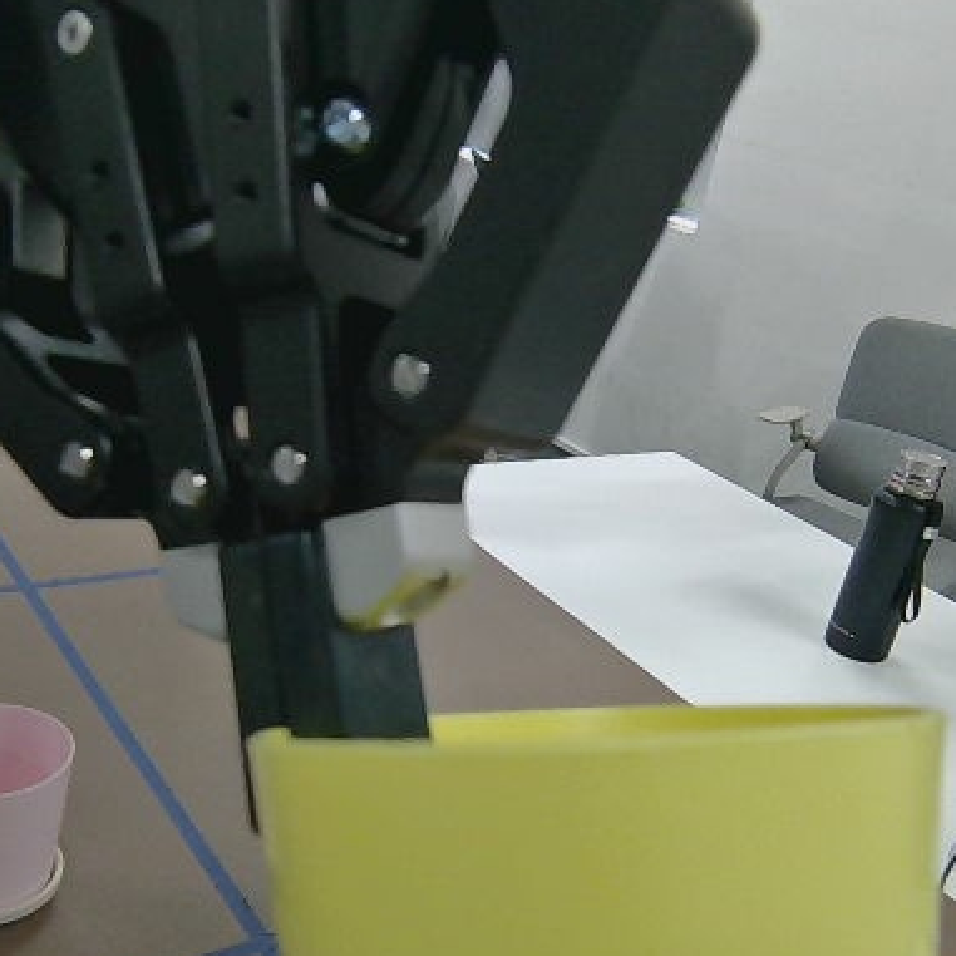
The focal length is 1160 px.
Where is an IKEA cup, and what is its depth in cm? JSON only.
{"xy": [608, 949], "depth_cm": 12.3}
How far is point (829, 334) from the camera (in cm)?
294.6
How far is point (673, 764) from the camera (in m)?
0.120
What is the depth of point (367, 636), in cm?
15.4
